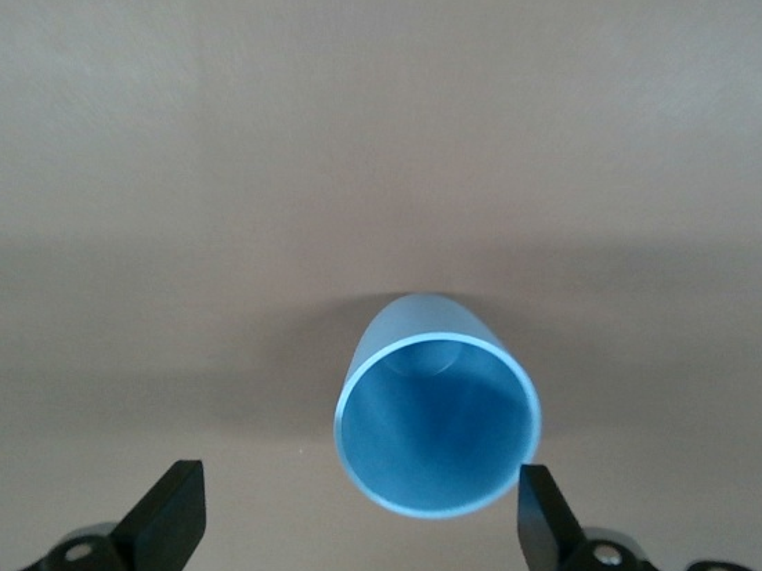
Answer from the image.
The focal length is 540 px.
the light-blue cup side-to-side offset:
Right by 0.029 metres.
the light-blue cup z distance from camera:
0.272 metres.
